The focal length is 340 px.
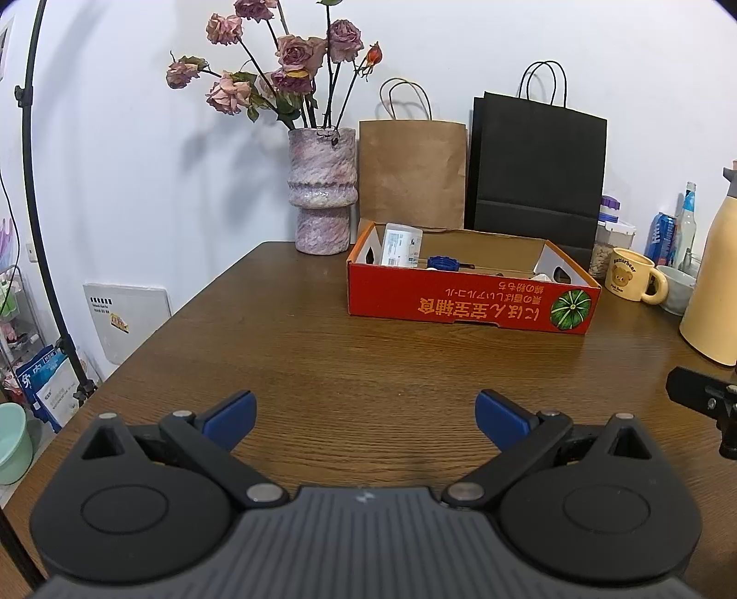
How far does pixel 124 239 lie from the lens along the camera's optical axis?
81.2cm

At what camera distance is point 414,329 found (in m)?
0.411

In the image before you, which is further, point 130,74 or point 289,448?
point 130,74

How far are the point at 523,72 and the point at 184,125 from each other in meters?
0.775

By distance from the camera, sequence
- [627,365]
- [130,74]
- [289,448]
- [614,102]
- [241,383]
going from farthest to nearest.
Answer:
[130,74]
[614,102]
[627,365]
[241,383]
[289,448]

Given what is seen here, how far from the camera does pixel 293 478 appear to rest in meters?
0.219

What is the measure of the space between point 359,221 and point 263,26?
0.512 metres

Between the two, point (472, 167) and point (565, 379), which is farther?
point (472, 167)

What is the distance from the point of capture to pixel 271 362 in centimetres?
34.3

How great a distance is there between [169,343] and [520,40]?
32.43 inches

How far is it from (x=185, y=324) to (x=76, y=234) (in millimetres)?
882

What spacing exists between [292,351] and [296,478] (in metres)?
0.165

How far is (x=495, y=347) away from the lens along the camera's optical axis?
0.376 metres

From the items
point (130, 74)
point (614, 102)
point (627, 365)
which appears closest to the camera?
point (627, 365)

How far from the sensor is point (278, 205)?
28.75 inches

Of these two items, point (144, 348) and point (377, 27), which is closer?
point (144, 348)

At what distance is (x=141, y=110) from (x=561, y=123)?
3.173ft

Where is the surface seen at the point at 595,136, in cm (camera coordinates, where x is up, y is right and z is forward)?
(31.6, 42.2, 47.0)

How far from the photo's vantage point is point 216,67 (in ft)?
1.933

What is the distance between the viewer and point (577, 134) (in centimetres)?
47.9

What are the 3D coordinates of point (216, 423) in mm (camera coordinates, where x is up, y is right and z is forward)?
(-39, -50, 102)

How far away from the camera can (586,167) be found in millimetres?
500

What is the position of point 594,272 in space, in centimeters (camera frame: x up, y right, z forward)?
(7.4, 47.0, 59.4)
